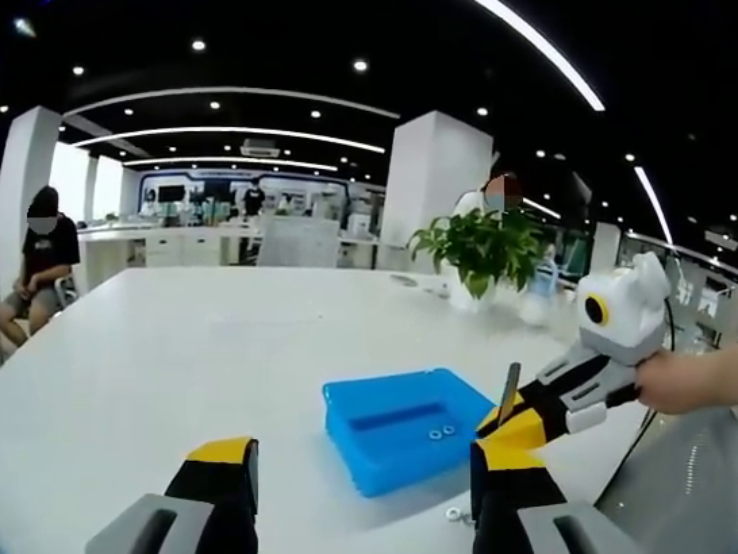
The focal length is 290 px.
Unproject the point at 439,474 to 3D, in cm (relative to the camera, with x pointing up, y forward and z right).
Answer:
(-19.3, 22.5, 7.1)

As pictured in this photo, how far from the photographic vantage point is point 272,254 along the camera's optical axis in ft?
5.298

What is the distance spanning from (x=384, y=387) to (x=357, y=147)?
17.191 feet

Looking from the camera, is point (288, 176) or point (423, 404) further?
point (288, 176)

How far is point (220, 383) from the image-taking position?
0.324 m

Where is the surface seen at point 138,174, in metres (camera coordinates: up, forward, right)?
(2.368, 4.372, -4.923)

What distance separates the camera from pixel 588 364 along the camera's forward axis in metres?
0.180

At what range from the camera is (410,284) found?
1093 millimetres

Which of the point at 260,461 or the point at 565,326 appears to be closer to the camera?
the point at 260,461

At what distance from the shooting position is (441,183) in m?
3.036

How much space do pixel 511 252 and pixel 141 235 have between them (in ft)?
9.410

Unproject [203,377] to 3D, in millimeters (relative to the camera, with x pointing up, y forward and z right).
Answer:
(-133, 325, -228)

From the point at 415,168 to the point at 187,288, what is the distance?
2.988 m

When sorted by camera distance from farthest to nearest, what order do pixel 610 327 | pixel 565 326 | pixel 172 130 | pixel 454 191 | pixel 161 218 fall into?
pixel 161 218
pixel 172 130
pixel 454 191
pixel 565 326
pixel 610 327

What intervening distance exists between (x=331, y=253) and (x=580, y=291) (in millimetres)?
1644

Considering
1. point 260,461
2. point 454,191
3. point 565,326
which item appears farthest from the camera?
point 454,191

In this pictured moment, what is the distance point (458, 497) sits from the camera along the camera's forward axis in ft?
0.639

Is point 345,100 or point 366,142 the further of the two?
point 366,142

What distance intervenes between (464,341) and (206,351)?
513 mm

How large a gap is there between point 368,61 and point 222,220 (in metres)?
3.564

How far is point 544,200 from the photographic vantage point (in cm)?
452.4

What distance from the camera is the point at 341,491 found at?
19.7 cm

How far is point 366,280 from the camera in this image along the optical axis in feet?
3.473
